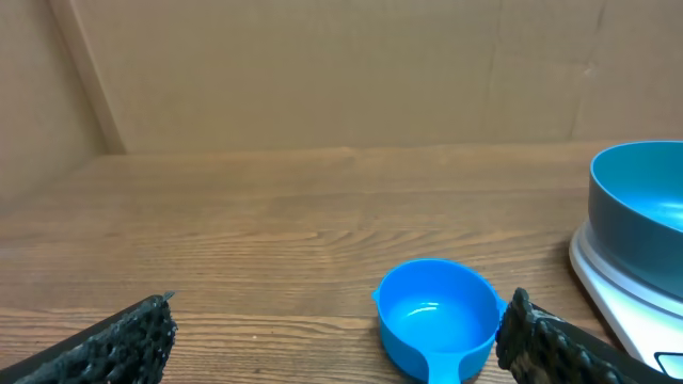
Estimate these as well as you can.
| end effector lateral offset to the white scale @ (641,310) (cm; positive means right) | +22.4 |
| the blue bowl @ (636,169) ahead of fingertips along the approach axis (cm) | 22.8 |
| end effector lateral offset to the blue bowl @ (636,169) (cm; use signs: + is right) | +27.5 |
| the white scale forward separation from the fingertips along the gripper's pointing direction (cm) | 12.1 |
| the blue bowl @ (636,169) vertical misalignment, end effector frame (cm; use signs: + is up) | -4.9 |
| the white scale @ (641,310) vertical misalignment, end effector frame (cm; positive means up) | -12.0 |
